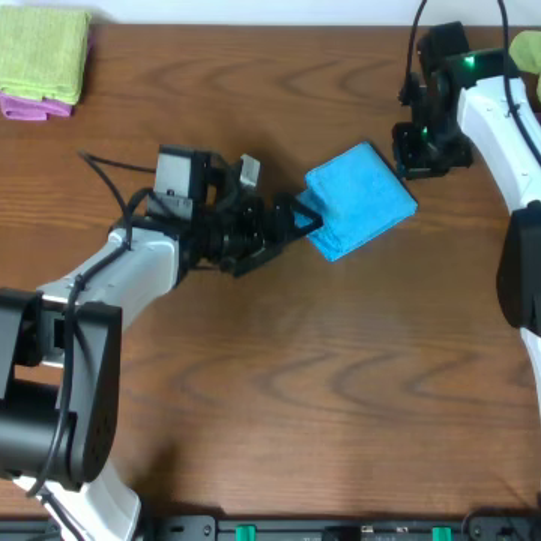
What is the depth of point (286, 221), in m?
0.792
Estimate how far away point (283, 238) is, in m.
0.792
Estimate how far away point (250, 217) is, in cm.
80.7
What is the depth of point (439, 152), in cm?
86.1
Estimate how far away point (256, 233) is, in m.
0.798
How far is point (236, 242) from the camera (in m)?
0.797
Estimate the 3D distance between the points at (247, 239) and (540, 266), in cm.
34.8
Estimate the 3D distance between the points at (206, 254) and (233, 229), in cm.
4.3
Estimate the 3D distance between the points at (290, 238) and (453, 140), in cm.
23.2
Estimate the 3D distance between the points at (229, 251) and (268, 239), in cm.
4.9
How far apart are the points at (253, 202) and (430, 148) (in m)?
0.236
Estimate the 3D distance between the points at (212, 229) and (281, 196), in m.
0.091
